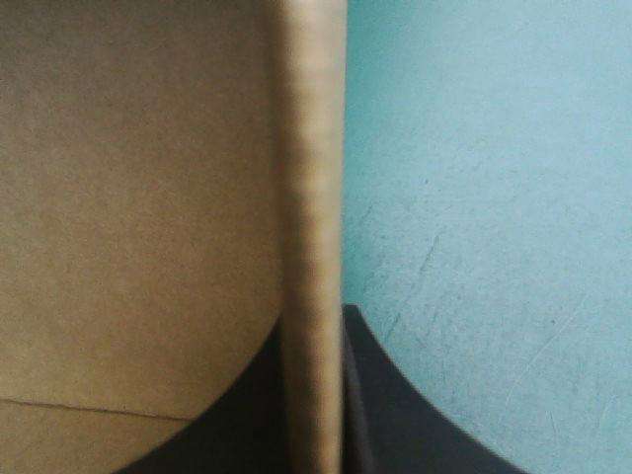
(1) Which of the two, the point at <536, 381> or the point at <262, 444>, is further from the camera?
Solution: the point at <536, 381>
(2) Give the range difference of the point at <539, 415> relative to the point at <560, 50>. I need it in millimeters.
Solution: -64 mm
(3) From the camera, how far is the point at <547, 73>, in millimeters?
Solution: 331 mm
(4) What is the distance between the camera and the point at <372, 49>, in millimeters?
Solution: 351 mm
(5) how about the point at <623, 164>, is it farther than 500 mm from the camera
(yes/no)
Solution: no
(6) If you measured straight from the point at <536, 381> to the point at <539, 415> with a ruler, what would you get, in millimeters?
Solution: 17 mm
